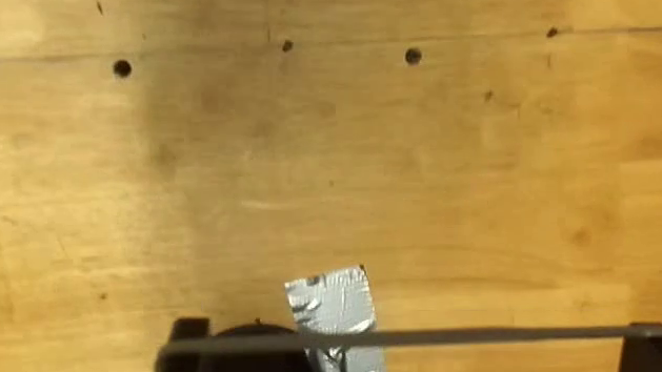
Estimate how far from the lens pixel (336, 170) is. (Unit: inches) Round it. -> 17in
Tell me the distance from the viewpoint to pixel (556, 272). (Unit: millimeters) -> 476mm
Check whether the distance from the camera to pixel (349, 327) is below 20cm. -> no
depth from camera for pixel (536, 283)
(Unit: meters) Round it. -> 0.48m
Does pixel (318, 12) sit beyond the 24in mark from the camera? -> no
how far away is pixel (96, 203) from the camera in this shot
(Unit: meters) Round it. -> 0.43m
